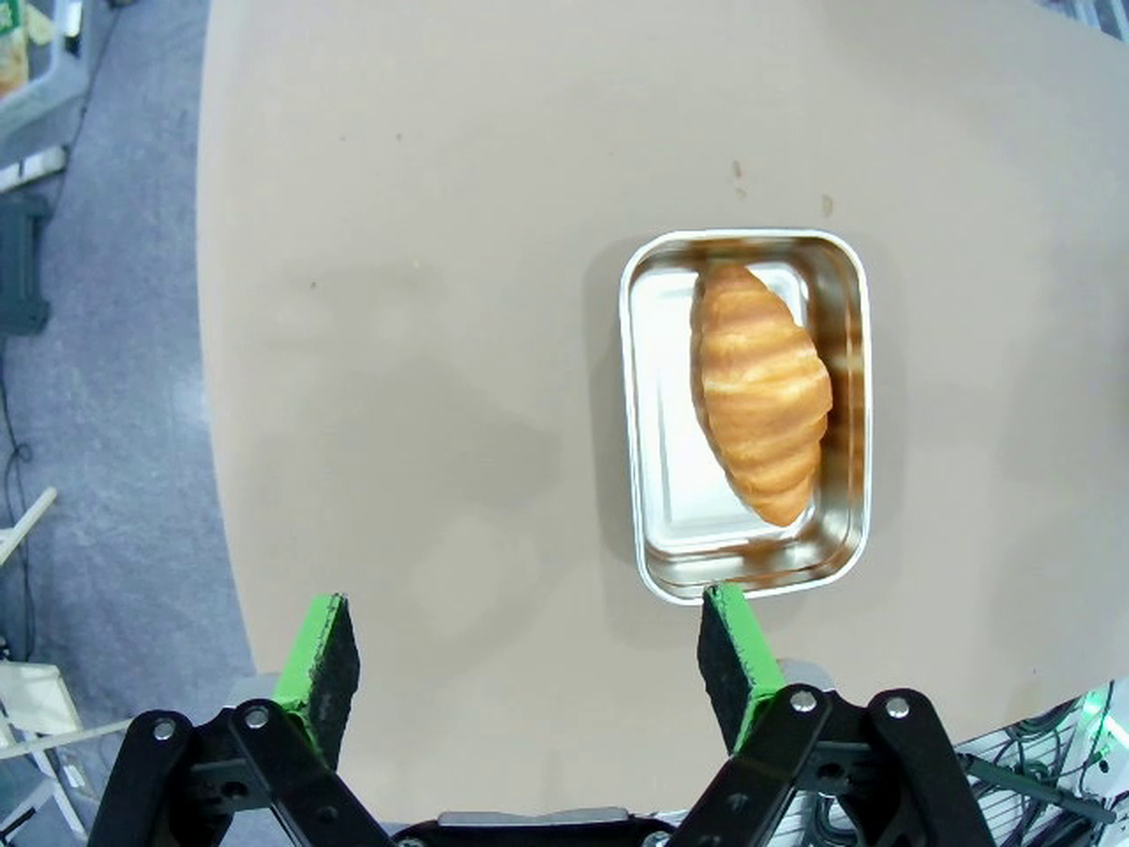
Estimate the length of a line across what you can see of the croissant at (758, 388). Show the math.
True span: about 13.4 cm
Endpoints: (702, 275), (810, 492)
Apparent span = sqrt((810 - 702)^2 + (492 - 275)^2) = 242 px
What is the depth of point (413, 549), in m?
0.370
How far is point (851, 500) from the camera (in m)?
0.337
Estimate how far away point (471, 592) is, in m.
0.376
